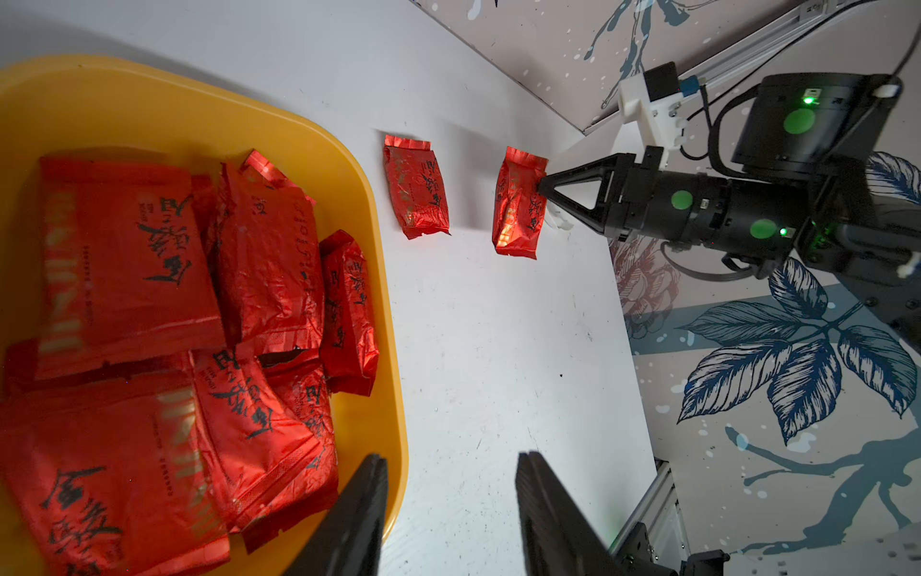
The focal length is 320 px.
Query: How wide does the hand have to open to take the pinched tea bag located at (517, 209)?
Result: 5.6 centimeters
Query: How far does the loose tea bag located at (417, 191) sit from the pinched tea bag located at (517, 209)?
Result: 10.3 centimeters
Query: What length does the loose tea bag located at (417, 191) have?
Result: 9.5 centimeters
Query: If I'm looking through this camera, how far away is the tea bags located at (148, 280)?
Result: 14.1 centimeters
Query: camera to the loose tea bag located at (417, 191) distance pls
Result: 31.5 centimeters
